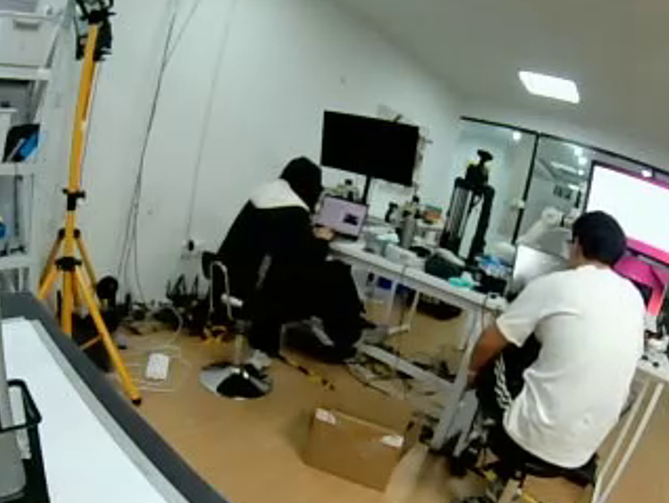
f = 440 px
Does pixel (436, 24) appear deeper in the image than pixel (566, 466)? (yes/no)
Yes.
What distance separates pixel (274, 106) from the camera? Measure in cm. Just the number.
336
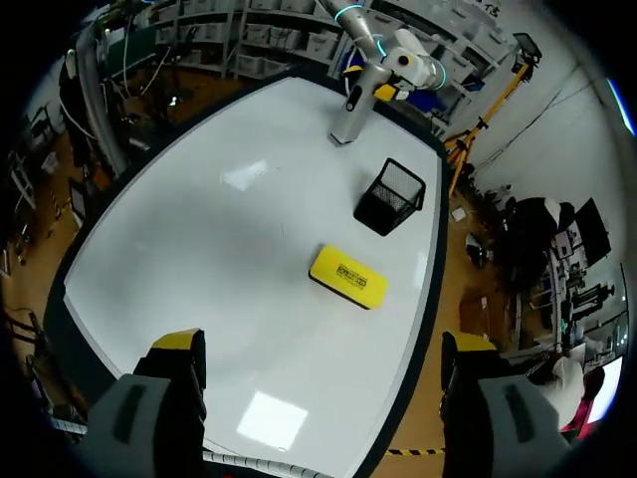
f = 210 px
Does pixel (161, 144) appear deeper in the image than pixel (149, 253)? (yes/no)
Yes.
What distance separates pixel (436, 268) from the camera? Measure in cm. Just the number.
37
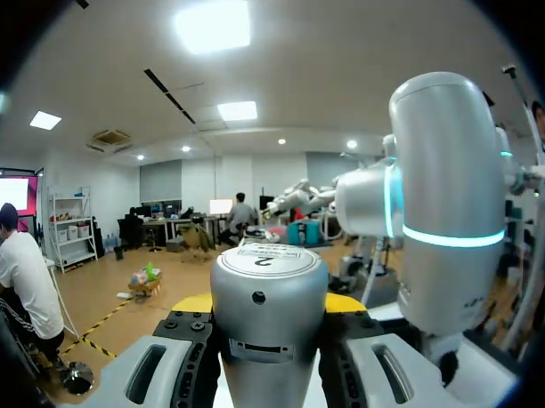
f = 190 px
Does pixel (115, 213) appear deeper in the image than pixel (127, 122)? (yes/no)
Yes.
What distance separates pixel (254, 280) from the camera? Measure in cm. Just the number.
6
